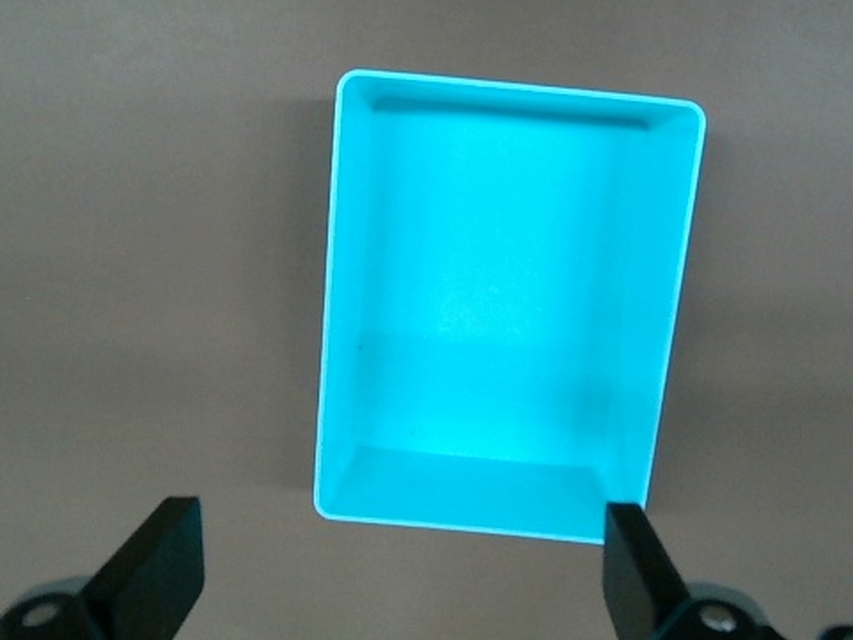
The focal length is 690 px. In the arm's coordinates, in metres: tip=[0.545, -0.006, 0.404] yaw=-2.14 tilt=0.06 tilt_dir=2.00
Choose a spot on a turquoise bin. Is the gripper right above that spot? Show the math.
Turquoise bin: at (511, 218)
Going straight down, the gripper lands at: (451, 260)
Offset right in the image ≈ 0.049 m
Offset up in the image ≈ 0.033 m
Image right, in the arm's axes = (cos(yaw), sin(yaw)) = (cos(-2.14), sin(-2.14)) = (-0.539, -0.842)
Image up, in the arm's axes = (-sin(yaw), cos(yaw)) = (0.842, -0.539)
Move = offset right * image right + offset up * image up = 0.049 * (-0.539, -0.842) + 0.033 * (0.842, -0.539) = (0.001, -0.059) m
New position = tip + move = (0.545, -0.006) + (0.001, -0.059) = (0.546, -0.065) m
Length of the move = sqrt(0.001^2 + (-0.059)^2) = 0.059 m
Lined up (within 0.02 m)? 0.059 >= 0.02, so no
